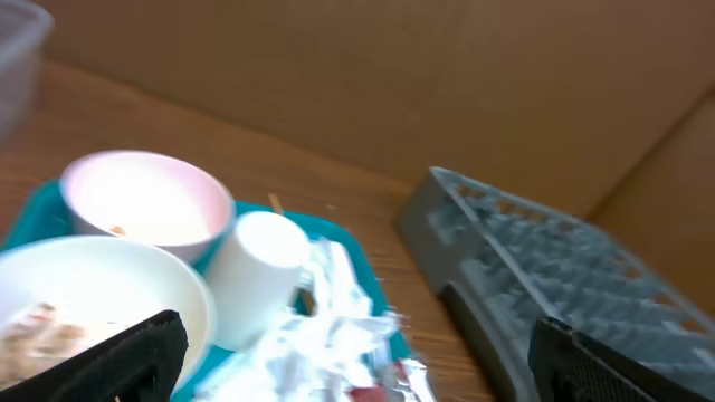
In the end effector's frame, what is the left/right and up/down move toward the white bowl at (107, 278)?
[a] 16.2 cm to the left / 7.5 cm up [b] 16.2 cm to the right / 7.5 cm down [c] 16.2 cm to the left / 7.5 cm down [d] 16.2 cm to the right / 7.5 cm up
[c]
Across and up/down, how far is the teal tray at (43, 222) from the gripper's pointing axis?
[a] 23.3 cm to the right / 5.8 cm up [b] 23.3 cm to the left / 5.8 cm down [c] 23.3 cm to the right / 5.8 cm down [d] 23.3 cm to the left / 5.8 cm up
[b]
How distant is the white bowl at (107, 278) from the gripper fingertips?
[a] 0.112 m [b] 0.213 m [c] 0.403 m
[b]
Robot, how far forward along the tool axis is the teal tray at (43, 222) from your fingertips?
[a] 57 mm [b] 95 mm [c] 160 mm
[c]
